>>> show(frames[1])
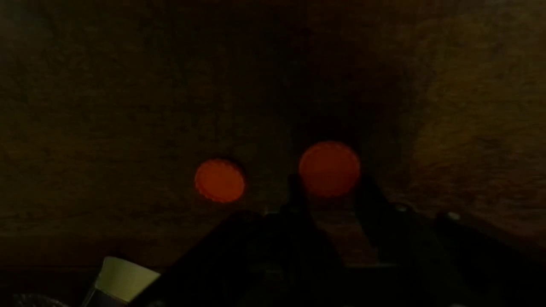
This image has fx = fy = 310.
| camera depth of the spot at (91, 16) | 14.9 centimetres |
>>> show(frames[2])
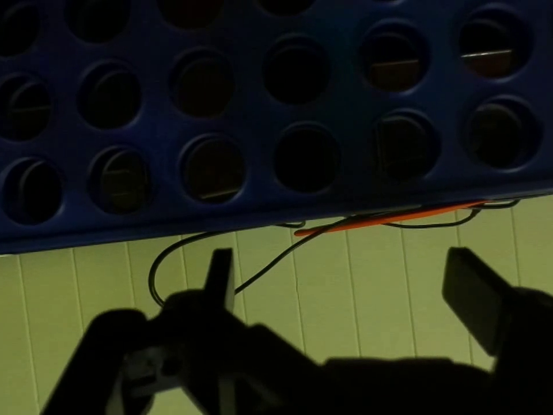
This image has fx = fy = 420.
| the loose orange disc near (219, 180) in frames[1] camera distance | 19.5 centimetres |
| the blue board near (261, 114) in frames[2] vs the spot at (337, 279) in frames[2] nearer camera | the blue board near (261, 114) in frames[2] |
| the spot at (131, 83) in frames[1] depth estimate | 16.7 centimetres |
